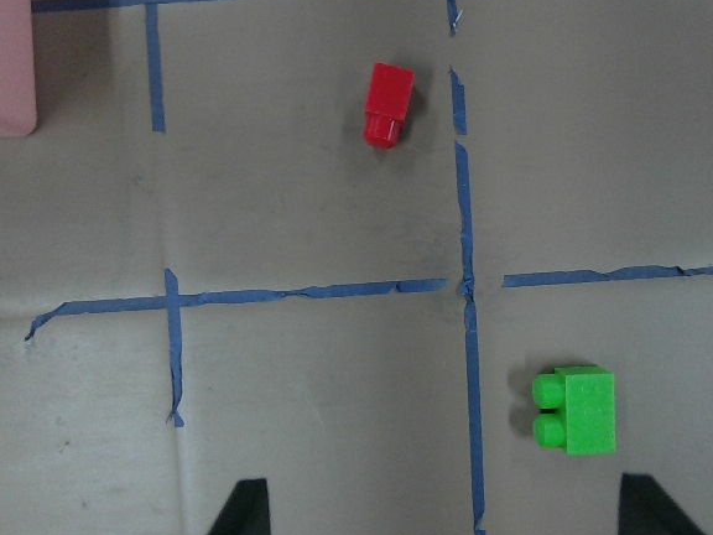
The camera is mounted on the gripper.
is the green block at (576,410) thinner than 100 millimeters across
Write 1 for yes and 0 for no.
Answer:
1
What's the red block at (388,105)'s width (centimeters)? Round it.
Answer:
3
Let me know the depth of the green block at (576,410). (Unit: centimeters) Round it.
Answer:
44
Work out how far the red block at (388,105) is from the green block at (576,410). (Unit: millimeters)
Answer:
270
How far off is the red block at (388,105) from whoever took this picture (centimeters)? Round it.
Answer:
43
